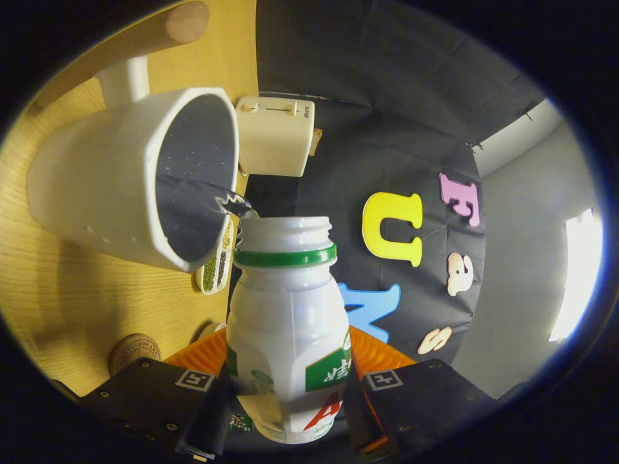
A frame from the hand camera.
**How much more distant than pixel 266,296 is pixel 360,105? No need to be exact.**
70 centimeters

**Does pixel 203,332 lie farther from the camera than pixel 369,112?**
Nope

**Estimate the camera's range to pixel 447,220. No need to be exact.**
78 centimeters

